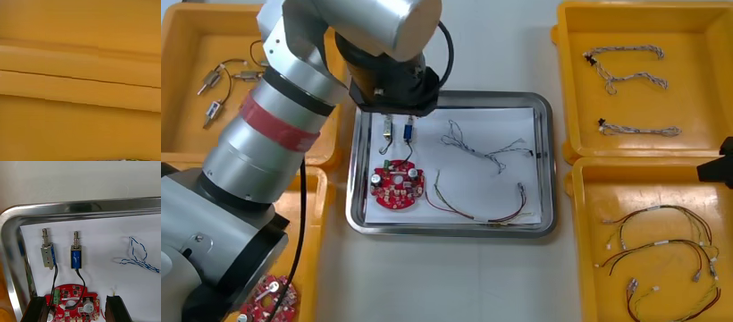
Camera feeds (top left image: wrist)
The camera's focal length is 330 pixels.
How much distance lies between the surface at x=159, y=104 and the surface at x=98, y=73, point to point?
around 43 mm
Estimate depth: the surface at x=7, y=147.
around 281 mm
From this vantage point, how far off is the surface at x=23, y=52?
around 211 mm
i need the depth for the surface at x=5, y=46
around 214 mm
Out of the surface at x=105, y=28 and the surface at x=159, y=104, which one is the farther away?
the surface at x=105, y=28
